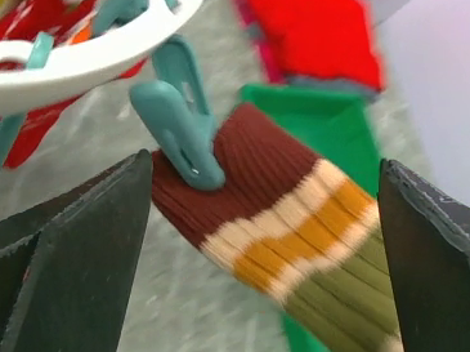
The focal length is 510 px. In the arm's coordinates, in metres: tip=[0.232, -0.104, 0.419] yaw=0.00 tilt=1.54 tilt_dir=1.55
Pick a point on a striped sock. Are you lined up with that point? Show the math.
Striped sock: pixel (299, 246)
Spot straight below the gripper: (190, 217)
Gap right in the image ≈ 0.034 m
Gap up in the image ≈ -0.008 m
Image right, in the arm's axes = (cos(yaw), sin(yaw)) = (cos(0.00), sin(0.00)) = (1.000, 0.000)
Image up, in the arm's axes = (-sin(yaw), cos(yaw)) = (0.000, 1.000)
Move = gap right * image right + gap up * image up = 0.034 * (1.000, 0.000) + (-0.008) * (0.000, 1.000) = (0.034, -0.008) m
Goal = tip + move = (0.232, -0.104) + (0.034, -0.008) = (0.266, -0.112) m
Distance to move = sqrt(0.034^2 + (-0.008)^2) = 0.035 m
Lined up (within 0.02 m)? 0.035 >= 0.02, so no
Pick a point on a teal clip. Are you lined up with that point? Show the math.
Teal clip: pixel (180, 124)
Spot straight below the gripper: (190, 217)
Gap right in the image ≈ -0.021 m
Gap up in the image ≈ 0.016 m
Image right, in the arm's axes = (cos(yaw), sin(yaw)) = (cos(0.00), sin(0.00)) = (1.000, 0.000)
Image up, in the arm's axes = (-sin(yaw), cos(yaw)) = (0.000, 1.000)
Move = gap right * image right + gap up * image up = -0.021 * (1.000, 0.000) + 0.016 * (0.000, 1.000) = (-0.021, 0.016) m
Goal = tip + move = (0.232, -0.104) + (-0.021, 0.016) = (0.211, -0.088) m
Distance to move = sqrt((-0.021)^2 + 0.016^2) = 0.026 m
Lined up (within 0.02 m)? 0.026 >= 0.02, so no
